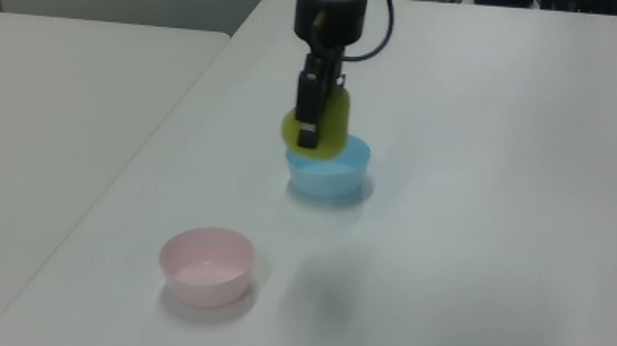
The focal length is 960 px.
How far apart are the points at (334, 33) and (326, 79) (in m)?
0.06
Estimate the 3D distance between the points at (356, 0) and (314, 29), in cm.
5.4
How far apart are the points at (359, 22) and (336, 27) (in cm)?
2.9
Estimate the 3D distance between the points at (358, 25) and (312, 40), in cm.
4.9
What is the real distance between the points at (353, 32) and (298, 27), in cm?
5.8
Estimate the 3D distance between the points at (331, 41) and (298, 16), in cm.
4.5
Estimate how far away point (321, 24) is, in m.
0.99
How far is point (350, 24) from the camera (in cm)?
99.1
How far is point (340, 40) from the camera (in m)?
1.00
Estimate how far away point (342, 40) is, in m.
1.00
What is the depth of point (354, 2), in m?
0.99
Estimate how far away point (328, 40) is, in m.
1.00
